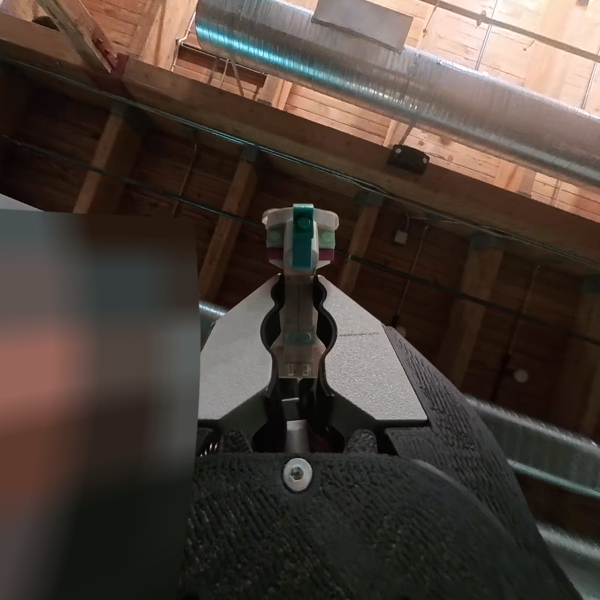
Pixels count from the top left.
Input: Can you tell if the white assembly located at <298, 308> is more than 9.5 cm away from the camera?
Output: yes
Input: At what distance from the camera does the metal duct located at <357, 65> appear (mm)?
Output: about 1833 mm
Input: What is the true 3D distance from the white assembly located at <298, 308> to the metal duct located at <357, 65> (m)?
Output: about 2.452 m
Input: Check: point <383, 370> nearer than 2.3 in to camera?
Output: no
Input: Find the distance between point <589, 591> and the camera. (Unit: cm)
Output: about 182.0 cm
